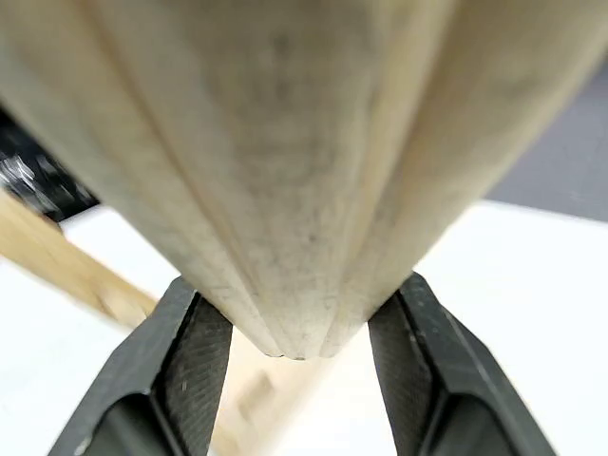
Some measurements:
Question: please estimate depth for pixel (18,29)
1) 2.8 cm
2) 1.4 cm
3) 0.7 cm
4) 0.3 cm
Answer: 1

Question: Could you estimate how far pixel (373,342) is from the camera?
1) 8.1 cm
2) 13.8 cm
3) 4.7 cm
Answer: 1

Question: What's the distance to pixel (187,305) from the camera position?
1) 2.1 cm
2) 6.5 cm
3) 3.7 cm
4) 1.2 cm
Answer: 2

